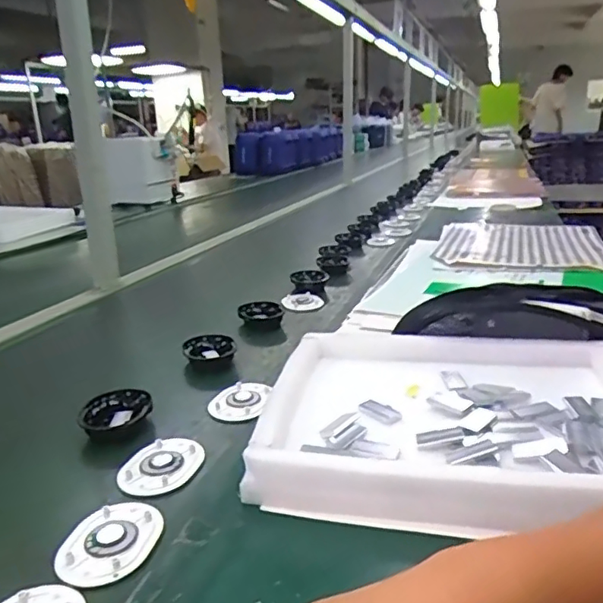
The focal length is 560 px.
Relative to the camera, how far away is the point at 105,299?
1099mm

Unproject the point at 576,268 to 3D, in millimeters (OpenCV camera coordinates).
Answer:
(504, -61, 1032)

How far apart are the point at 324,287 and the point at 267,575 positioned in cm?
70.1

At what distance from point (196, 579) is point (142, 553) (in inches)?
2.22

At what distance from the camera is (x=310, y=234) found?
1.948 meters

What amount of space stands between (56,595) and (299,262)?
152.4cm

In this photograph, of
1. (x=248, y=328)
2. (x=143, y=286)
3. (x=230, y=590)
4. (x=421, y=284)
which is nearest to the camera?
(x=230, y=590)

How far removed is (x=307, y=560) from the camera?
0.414 metres

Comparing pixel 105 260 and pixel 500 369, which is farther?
pixel 105 260

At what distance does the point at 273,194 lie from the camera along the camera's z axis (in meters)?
2.907

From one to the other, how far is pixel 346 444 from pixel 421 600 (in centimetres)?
26.8

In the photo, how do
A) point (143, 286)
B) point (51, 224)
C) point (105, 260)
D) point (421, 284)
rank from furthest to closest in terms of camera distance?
point (51, 224) → point (105, 260) → point (143, 286) → point (421, 284)

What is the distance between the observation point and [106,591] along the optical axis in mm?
398

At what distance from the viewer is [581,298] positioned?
0.698 meters

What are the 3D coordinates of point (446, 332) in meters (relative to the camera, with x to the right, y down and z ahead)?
(0.180, 0.038, 0.702)

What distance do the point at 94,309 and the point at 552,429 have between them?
2.695ft

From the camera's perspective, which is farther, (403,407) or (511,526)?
(403,407)

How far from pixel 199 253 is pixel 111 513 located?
1.008 meters

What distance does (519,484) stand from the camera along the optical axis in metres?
0.424

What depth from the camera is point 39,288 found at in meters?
1.242

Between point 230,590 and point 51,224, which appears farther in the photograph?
point 51,224

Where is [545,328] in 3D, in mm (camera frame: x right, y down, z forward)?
(290, 32, 670)

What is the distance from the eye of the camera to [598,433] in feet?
1.630
